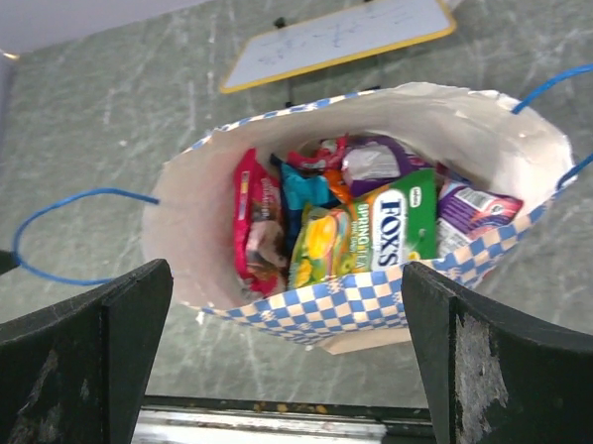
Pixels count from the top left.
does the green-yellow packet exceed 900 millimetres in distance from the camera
no
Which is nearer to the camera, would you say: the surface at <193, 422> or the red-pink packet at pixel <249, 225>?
red-pink packet at pixel <249, 225>
